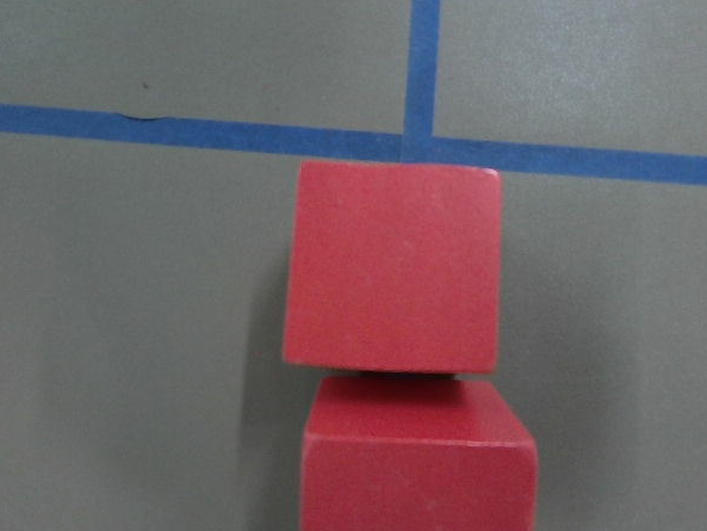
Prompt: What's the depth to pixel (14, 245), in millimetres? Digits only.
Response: 188

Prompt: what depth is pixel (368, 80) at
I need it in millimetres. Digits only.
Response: 189

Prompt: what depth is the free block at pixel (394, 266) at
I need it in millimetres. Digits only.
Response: 131

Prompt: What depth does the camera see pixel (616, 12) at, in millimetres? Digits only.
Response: 188

